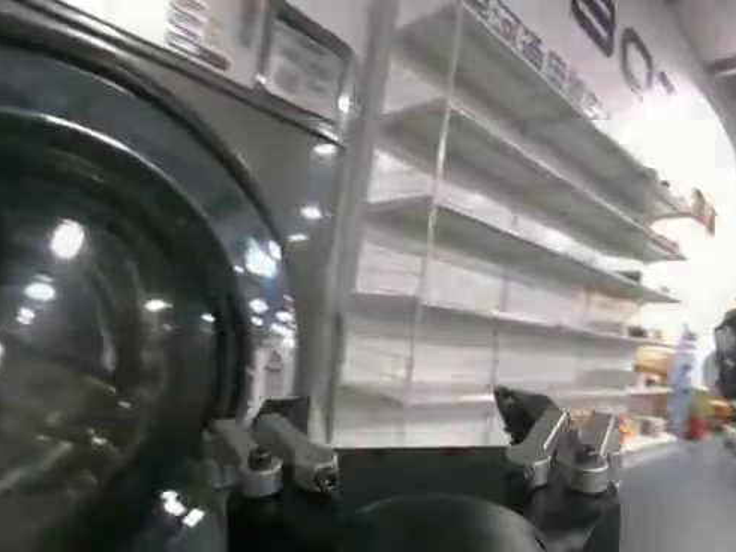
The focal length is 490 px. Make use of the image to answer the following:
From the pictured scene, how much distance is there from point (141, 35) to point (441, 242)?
52.49 inches

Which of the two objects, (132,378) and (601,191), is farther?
(601,191)

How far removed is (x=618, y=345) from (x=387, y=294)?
65.93 inches

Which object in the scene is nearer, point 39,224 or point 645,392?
point 39,224

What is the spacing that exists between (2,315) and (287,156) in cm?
30.5

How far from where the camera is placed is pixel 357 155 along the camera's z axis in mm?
1512

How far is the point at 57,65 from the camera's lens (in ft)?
1.34

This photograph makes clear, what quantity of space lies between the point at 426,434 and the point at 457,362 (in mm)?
290

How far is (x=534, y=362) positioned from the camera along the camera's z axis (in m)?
2.12

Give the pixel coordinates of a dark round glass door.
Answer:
[36, 302]

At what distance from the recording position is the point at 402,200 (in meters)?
1.42

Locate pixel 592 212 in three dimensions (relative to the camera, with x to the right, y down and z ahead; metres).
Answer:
(0.949, -0.268, 2.030)

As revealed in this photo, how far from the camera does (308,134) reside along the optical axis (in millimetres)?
563

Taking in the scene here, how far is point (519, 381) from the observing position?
2.06 m

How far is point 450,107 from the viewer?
133.1 cm

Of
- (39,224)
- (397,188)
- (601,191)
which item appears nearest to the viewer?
(39,224)

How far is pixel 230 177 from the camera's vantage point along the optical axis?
50.0 cm

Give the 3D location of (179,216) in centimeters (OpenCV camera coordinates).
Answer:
(-18.3, -5.7, 48.0)
